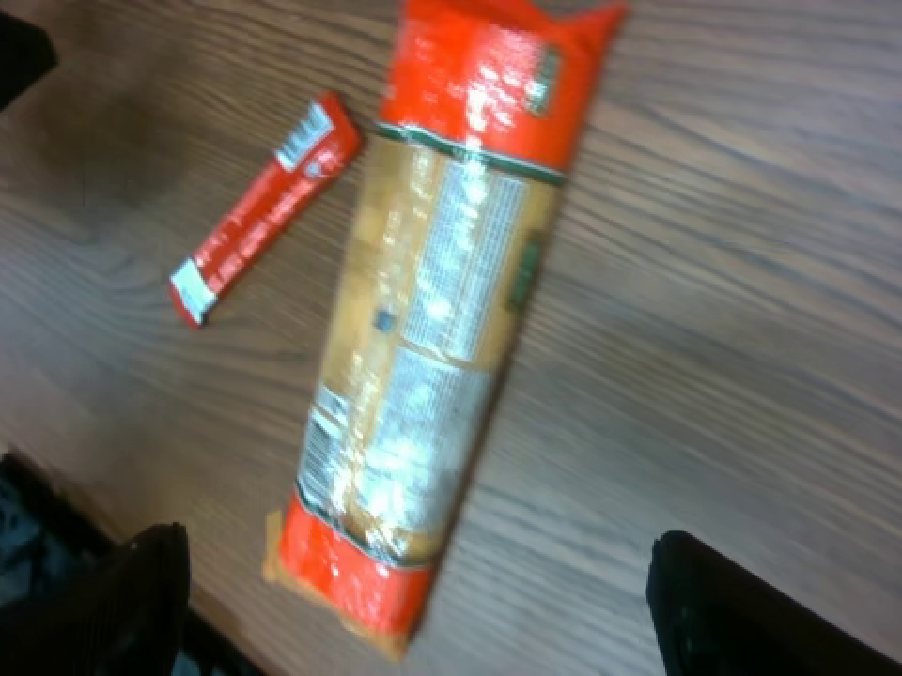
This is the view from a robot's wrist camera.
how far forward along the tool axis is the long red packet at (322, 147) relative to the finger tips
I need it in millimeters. About 230 mm
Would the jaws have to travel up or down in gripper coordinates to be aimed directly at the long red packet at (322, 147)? Up
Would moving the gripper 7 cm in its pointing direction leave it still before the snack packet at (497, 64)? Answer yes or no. Yes
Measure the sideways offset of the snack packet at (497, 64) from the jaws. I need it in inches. 1.0 in to the right
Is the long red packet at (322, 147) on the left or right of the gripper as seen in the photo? Left
